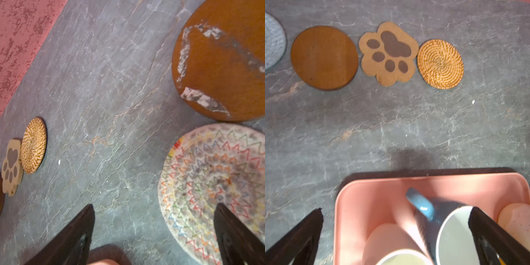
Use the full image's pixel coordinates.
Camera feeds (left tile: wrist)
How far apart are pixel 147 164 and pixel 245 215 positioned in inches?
3.64

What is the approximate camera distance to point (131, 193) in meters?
0.17

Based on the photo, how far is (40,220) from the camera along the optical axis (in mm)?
292

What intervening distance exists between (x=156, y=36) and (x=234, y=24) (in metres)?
0.09

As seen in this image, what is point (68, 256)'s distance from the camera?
0.07 m

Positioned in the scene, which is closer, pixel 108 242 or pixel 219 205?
pixel 219 205

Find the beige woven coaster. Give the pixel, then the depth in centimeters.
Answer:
(234,190), 10.7 centimeters

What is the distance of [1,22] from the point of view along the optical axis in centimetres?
35.4

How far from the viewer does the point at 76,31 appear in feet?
0.93

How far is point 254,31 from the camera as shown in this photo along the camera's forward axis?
0.10m

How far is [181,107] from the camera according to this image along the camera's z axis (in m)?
0.14

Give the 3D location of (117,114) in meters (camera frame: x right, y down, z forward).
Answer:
(-0.017, -0.022, 0.197)

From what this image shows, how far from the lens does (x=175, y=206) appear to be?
13.2 centimetres

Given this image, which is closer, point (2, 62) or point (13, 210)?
point (13, 210)

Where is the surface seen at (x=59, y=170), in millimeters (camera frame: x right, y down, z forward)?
(-119, 59, 271)

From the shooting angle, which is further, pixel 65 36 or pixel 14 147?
pixel 14 147

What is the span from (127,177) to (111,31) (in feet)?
0.64

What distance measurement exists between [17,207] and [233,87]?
451 mm
